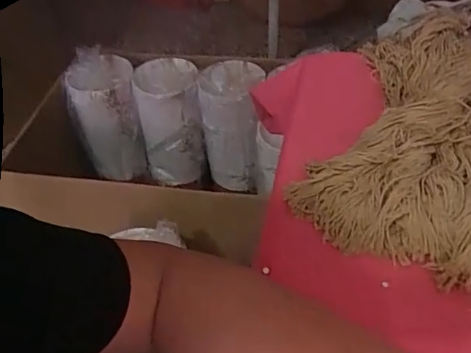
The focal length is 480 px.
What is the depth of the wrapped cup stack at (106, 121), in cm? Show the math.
Edge pixels: (95, 45), (116, 180)
Real span ≈ 34.9 cm
Span in pixels = √((116 - 95)² + (180 - 45)²) = 137 px
Distance = focal length · real span / span in pixels = 480 · 34.9 / 137 = 122.3 cm
